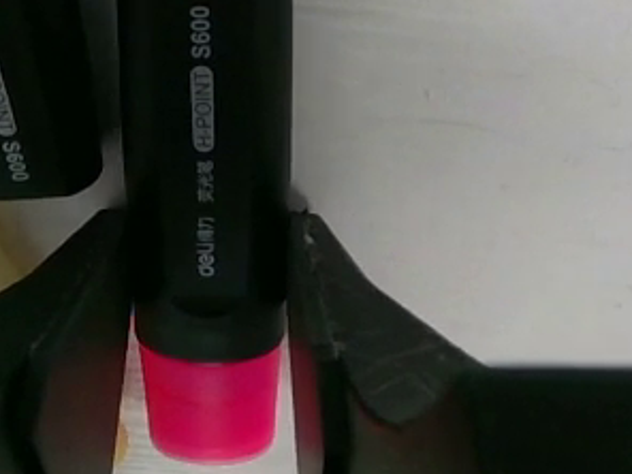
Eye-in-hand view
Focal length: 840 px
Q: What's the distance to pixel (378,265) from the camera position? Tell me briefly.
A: 163 millimetres, roughly.
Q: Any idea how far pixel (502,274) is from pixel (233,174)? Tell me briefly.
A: Just about 65 millimetres.
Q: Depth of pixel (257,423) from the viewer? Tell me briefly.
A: Maybe 165 millimetres.
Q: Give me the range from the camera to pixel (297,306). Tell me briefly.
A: Close to 131 millimetres.
